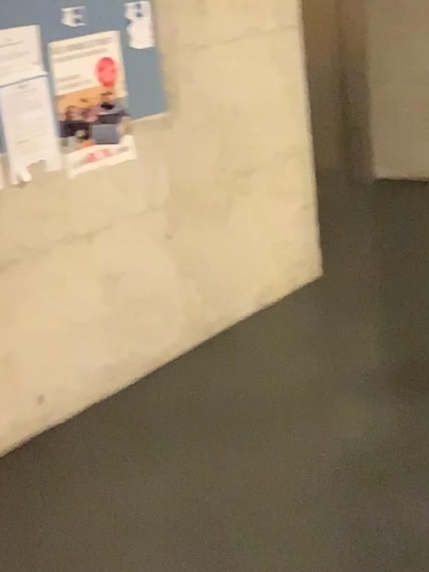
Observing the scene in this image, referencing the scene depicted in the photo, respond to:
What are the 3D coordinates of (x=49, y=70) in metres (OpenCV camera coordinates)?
(-0.49, -0.64, 3.37)

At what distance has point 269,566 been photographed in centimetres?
269

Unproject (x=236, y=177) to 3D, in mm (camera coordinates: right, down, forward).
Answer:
(82, -401, 4165)

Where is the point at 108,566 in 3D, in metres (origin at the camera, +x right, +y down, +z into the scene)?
(-0.24, 0.66, 2.76)

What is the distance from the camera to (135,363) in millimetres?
3815

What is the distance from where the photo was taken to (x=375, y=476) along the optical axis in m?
3.04

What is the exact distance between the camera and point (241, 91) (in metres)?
4.14

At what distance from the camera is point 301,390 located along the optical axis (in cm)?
362

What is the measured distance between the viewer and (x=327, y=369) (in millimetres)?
3760

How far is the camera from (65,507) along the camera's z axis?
3058mm

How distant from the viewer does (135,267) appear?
3766 mm

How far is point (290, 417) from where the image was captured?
3441 mm
